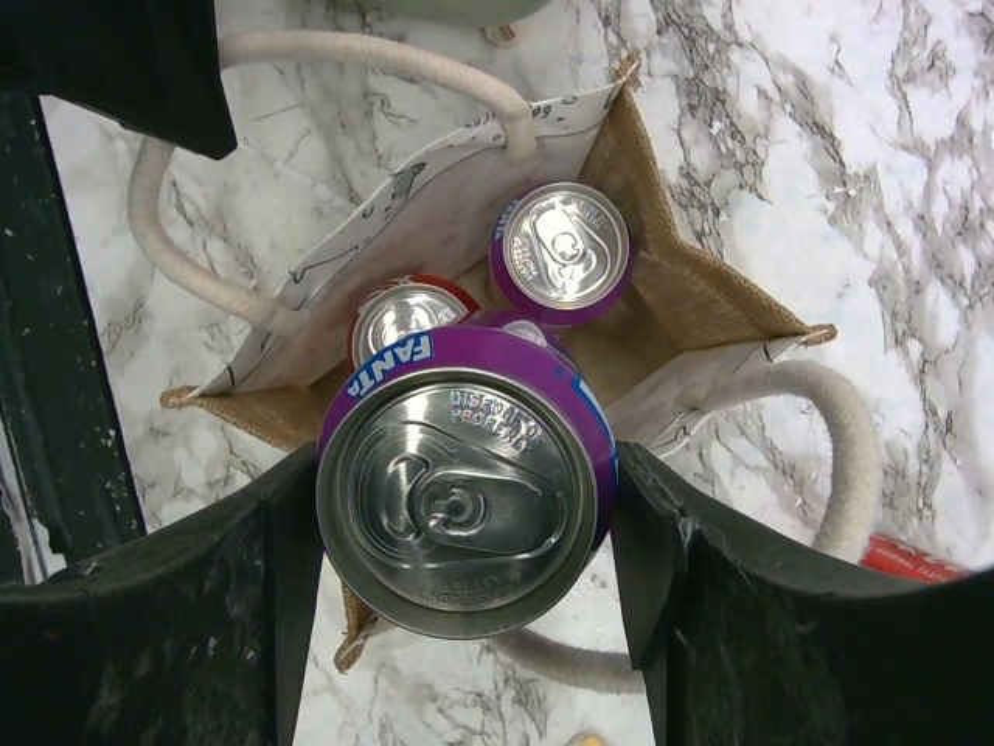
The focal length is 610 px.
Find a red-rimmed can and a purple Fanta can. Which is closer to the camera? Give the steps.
Red-rimmed can: at (412, 303), depth ≈ 25.7 cm
Purple Fanta can: at (468, 473), depth ≈ 11.6 cm
Depths: 11.6 < 25.7
Closer: purple Fanta can
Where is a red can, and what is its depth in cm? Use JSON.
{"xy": [889, 555], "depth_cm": 33.6}
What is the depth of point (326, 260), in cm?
23.0
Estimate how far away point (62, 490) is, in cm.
36.7
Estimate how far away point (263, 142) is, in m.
0.37
